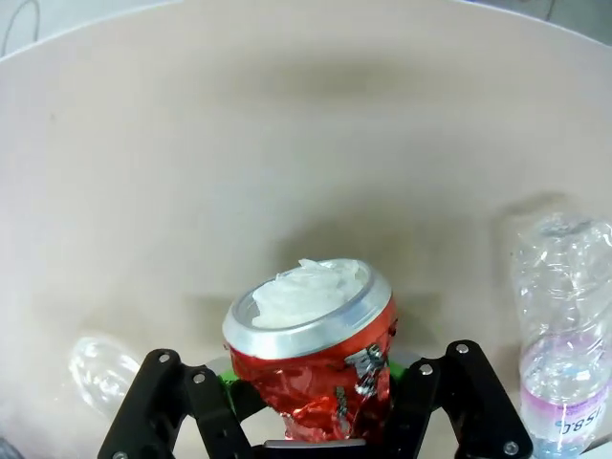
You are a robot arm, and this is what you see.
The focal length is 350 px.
How far is the spot at pixel (558, 209) located from the spot at pixel (74, 60), in meters? Reply in plain English. Answer: Around 0.263 m.
Give the pixel coordinates of a crushed shiny red can. Answer: (310, 330)
